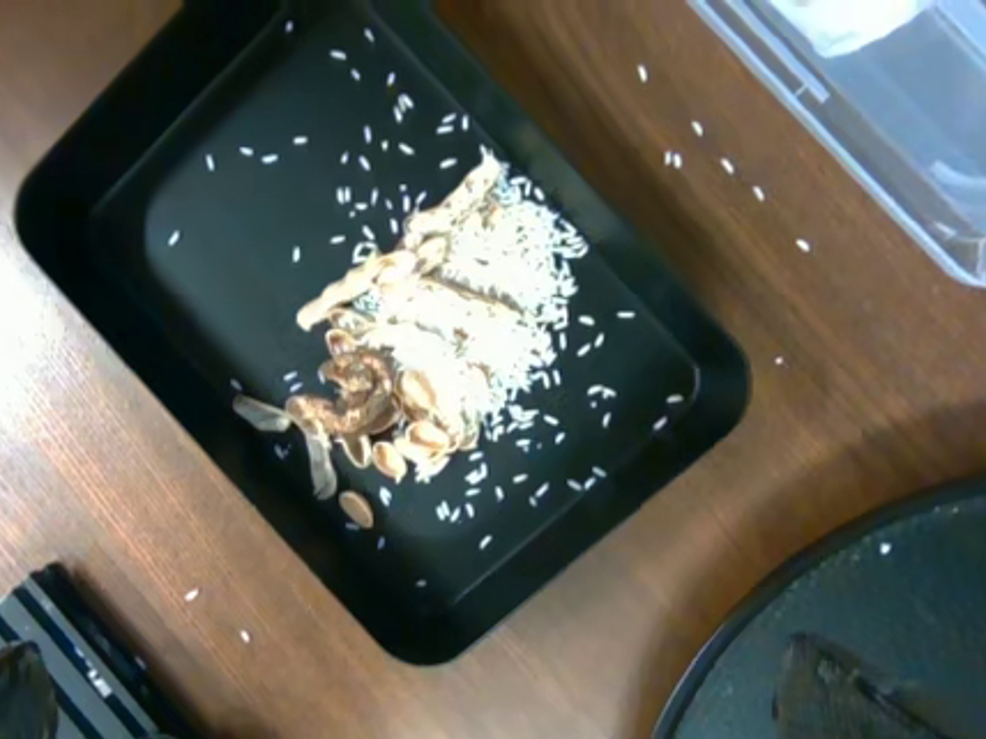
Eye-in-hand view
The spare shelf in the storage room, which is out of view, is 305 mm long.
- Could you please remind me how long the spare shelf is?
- 305 mm
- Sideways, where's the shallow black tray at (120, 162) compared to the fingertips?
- Left 5.3 inches
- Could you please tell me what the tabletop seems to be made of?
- Wood, or a wood-look surface
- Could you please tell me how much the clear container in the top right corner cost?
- I'm afraid the photo can't tell me what the clear container cost.
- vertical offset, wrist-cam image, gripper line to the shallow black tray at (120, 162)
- Up 1.1 inches
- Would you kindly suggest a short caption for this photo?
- Scattered grains and a tray, from above
